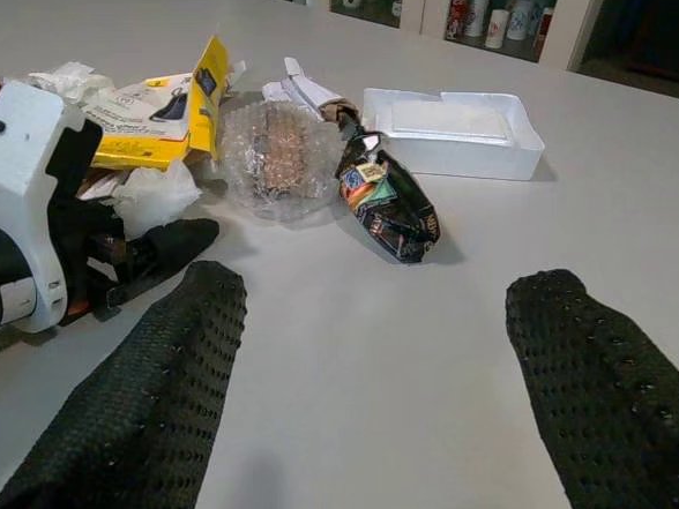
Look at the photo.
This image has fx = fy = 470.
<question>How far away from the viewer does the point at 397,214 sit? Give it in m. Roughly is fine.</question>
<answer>0.29 m.</answer>
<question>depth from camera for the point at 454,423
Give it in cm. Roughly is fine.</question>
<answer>21 cm.</answer>
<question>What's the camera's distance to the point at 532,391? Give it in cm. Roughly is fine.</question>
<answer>9 cm.</answer>
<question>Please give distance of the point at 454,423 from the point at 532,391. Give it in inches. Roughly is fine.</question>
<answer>5 in.</answer>
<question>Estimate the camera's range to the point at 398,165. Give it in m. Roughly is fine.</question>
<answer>0.31 m.</answer>
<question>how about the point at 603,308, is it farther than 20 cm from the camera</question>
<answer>No.</answer>
